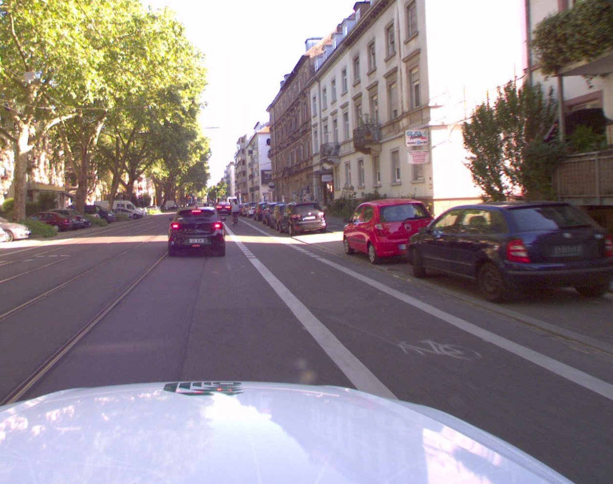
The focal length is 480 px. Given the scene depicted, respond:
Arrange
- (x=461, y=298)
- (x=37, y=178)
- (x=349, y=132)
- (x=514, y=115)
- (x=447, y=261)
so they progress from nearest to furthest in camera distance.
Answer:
1. (x=461, y=298)
2. (x=447, y=261)
3. (x=514, y=115)
4. (x=349, y=132)
5. (x=37, y=178)

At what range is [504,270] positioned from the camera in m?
7.63

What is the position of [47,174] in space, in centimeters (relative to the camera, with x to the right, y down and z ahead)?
(-3527, -895, 5826)

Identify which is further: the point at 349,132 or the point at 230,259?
the point at 349,132

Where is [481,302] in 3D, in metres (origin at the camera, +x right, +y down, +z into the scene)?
(2.42, 0.83, 7.87)

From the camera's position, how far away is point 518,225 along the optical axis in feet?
29.4

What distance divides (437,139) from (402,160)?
3930 millimetres

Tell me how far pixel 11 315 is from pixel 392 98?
2503cm

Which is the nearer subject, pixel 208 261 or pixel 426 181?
pixel 208 261

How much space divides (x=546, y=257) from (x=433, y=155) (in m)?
16.2

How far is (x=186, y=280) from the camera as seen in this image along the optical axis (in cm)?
913

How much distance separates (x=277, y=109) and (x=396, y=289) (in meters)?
59.9

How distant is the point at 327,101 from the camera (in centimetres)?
4035

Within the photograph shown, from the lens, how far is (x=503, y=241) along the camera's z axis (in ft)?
25.1

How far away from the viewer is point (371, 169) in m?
31.3

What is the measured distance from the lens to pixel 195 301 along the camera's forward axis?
23.8ft

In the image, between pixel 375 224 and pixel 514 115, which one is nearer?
pixel 375 224

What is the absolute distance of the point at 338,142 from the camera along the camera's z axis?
37729mm

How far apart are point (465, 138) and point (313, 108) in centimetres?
2992

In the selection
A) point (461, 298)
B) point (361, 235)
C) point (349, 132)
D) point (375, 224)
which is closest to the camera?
point (461, 298)

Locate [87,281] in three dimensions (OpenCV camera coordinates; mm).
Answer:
(-4404, 822, 8916)

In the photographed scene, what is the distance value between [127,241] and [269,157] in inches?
2184

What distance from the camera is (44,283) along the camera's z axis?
8.75m
